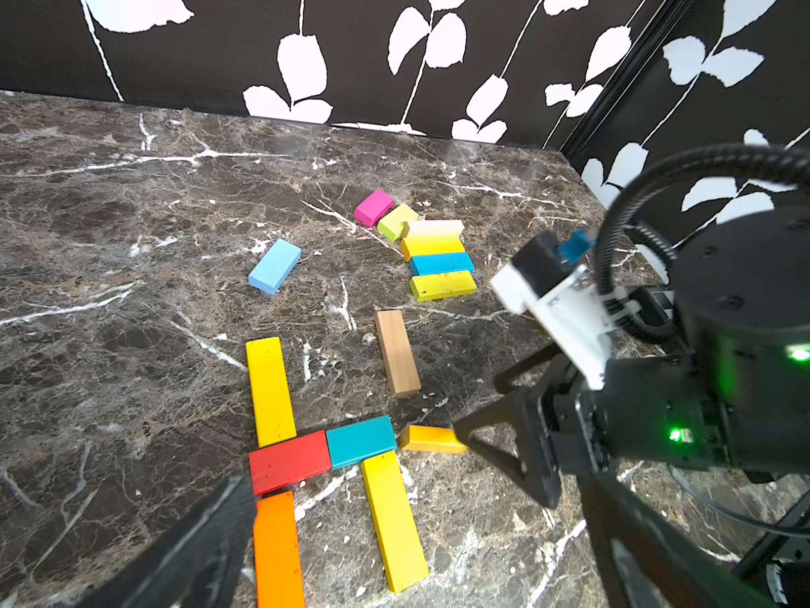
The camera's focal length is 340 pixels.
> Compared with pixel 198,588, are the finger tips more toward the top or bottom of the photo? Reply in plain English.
The finger tips are closer to the top edge than pixel 198,588.
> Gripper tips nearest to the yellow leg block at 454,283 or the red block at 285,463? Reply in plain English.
The red block is nearest.
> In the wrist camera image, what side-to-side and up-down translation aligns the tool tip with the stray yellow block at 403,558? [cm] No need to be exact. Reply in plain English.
Adjust 1 cm left and 20 cm down.
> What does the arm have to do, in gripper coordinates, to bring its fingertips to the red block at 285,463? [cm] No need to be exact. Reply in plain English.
You'd move 10 cm left, 15 cm down and 13 cm forward.
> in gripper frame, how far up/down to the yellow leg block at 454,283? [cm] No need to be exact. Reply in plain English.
It's 10 cm down in the gripper's frame.
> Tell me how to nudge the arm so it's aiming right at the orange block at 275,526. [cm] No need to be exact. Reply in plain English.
Slide 10 cm left and 17 cm down.
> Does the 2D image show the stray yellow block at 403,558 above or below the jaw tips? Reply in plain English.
The stray yellow block at 403,558 appears below the jaw tips in the 2D image.
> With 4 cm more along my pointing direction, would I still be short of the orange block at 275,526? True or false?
true
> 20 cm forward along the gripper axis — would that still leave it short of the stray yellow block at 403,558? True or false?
false
